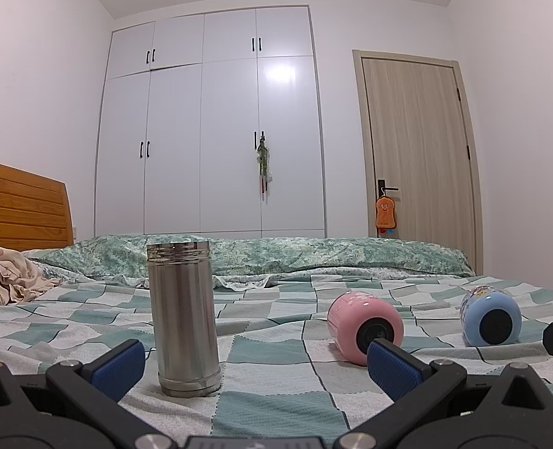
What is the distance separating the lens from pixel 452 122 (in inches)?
96.47

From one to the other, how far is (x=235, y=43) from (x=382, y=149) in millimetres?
1420

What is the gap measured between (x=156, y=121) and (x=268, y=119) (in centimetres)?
86.1

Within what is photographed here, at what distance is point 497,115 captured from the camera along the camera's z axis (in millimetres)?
2093

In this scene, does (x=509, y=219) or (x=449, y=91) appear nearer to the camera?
(x=509, y=219)

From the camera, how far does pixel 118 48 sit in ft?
8.53

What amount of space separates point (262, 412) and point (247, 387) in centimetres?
6.5

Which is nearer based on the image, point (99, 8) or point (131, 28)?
point (99, 8)

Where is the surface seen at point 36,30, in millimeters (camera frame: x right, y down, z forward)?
(-1495, -1300, 1588)

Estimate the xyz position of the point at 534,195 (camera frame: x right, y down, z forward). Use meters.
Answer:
(1.623, -0.221, 1.763)

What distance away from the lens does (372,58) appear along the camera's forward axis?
2.51m

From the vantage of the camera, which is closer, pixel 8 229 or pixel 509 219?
pixel 8 229

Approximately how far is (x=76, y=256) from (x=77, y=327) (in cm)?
94.4

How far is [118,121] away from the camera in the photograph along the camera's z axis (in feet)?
8.35

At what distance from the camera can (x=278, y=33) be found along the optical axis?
2.55 m

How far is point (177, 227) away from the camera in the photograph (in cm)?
245.3

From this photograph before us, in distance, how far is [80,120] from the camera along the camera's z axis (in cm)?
226.6

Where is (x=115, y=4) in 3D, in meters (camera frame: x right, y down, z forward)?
(-1.383, -2.007, 2.430)

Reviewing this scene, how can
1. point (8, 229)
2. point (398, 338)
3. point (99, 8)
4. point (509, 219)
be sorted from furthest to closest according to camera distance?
point (99, 8), point (509, 219), point (8, 229), point (398, 338)

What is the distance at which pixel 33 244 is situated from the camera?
159.9 centimetres

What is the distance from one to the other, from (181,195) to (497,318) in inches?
92.13

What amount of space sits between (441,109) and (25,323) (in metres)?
2.86

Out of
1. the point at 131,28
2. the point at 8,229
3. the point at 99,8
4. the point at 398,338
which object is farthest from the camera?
the point at 131,28
